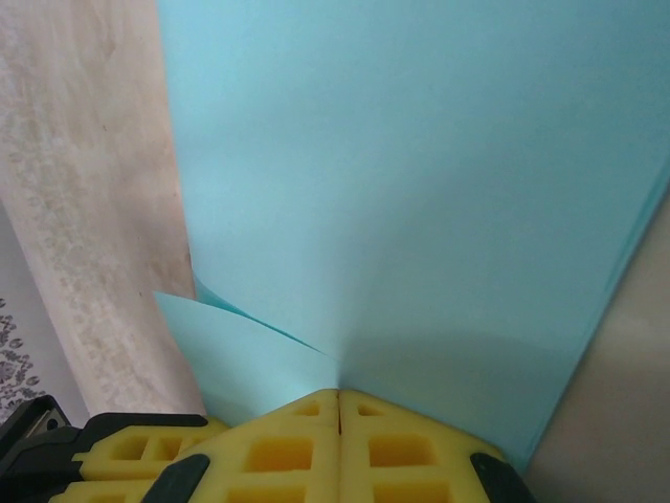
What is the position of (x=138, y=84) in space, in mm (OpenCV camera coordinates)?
(-56, -49, 117)

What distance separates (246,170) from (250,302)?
0.036 metres

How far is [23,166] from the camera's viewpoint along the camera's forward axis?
0.296 metres

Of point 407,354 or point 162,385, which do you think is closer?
point 407,354

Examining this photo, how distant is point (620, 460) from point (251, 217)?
0.260 feet

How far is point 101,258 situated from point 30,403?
0.275 ft

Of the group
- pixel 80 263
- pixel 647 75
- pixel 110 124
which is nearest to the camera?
pixel 647 75

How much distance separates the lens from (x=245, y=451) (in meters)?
0.067

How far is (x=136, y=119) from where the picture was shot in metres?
0.126

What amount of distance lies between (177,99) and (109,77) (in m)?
0.046

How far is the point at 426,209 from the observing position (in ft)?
0.199

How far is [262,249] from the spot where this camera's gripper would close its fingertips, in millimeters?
41

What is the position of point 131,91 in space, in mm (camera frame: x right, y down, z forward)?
(-61, -49, 122)

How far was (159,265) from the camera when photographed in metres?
0.155

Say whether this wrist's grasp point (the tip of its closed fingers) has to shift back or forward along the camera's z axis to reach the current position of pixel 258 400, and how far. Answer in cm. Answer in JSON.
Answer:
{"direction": "forward", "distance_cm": 3.2}

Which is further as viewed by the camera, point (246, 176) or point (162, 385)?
point (162, 385)

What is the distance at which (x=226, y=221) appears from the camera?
10.4 centimetres

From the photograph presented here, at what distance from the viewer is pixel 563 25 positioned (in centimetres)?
4.2

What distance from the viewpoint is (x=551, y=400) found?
5.7 centimetres

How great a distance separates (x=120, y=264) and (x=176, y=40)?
0.131m

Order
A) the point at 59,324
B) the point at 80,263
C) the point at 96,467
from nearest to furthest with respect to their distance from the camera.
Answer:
the point at 96,467
the point at 80,263
the point at 59,324

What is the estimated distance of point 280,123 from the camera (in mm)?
78

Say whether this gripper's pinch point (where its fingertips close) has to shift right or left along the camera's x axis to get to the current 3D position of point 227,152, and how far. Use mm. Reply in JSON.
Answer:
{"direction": "left", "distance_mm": 25}

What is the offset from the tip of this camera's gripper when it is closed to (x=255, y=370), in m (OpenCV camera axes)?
(-0.024, -0.002, 0.026)

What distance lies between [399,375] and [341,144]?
4.3 centimetres

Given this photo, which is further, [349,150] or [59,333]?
[59,333]

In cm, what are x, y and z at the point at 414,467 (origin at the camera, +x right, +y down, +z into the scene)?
(1.2, 3.1, 6.0)
